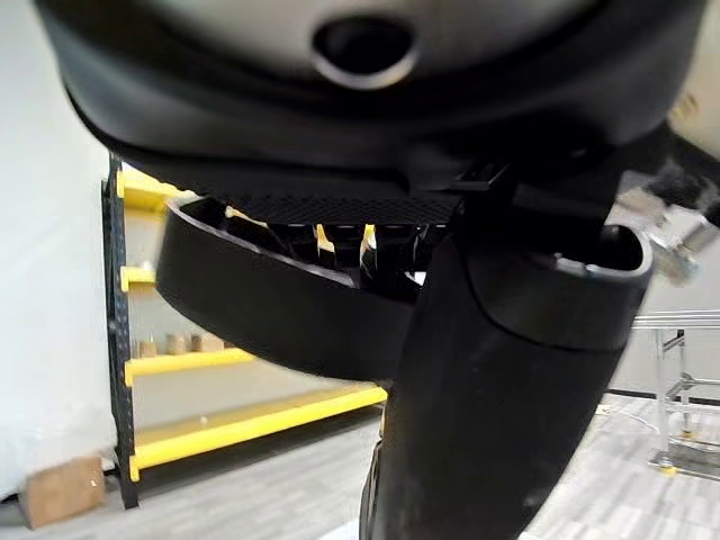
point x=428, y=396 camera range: 71 mm.
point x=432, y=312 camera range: 71 mm.
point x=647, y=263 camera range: 63 mm.
